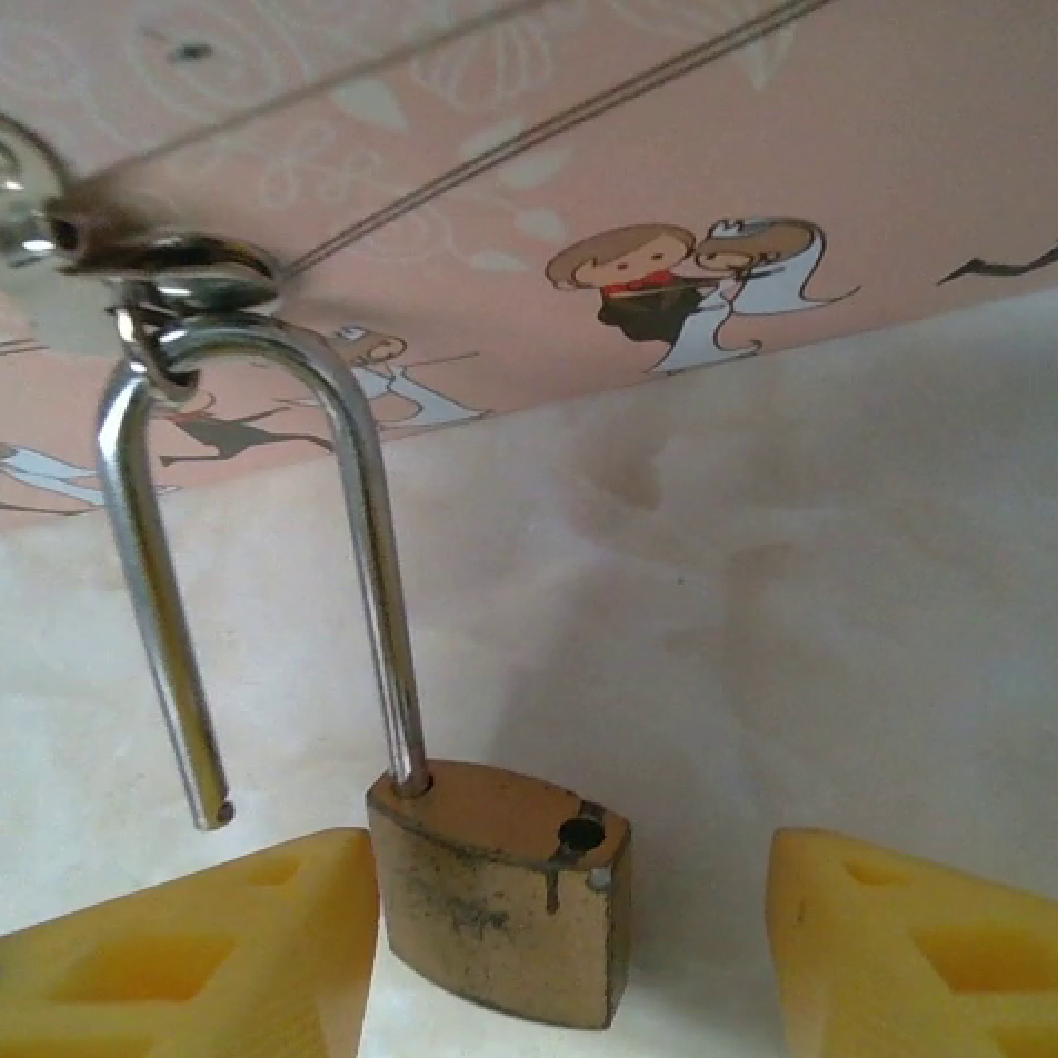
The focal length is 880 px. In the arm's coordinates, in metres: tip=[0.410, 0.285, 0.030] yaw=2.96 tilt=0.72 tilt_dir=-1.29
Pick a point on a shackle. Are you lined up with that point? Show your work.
Shackle: pixel (158, 367)
Going straight down, the gripper lands at: (573, 873)
Offset right in the image: about -0.021 m
Offset up in the image: about 0.046 m
Image right, in the arm's axes = (cos(yaw), sin(yaw)) = (cos(2.96), sin(2.96)) = (-0.984, 0.181)
Image up, in the arm's axes = (-sin(yaw), cos(yaw)) = (-0.181, -0.984)
Move = offset right * image right + offset up * image up = -0.021 * (-0.984, 0.181) + 0.046 * (-0.181, -0.984) = (0.012, -0.049) m
New position = tip + move = (0.410, 0.285) + (0.012, -0.049) = (0.422, 0.236) m
Distance to move = sqrt(0.012^2 + (-0.049)^2) = 0.050 m
Lined up (within 0.02 m)? 0.050 >= 0.02, so no
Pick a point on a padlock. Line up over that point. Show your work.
Padlock: pixel (505, 867)
Going straight down, the gripper lands at: (573, 873)
Offset right in the image: about -0.005 m
Offset up in the image: about 0.001 m
Image right, in the arm's axes = (cos(yaw), sin(yaw)) = (cos(2.96), sin(2.96)) = (-0.984, 0.181)
Image up, in the arm's axes = (-sin(yaw), cos(yaw)) = (-0.181, -0.984)
Move = offset right * image right + offset up * image up = -0.005 * (-0.984, 0.181) + 0.001 * (-0.181, -0.984) = (0.005, -0.002) m
New position = tip + move = (0.410, 0.285) + (0.005, -0.002) = (0.415, 0.283) m
Distance to move = sqrt(0.005^2 + (-0.002)^2) = 0.005 m
Lined up to begin with (within 0.02 m)? 0.005 < 0.02, so yes
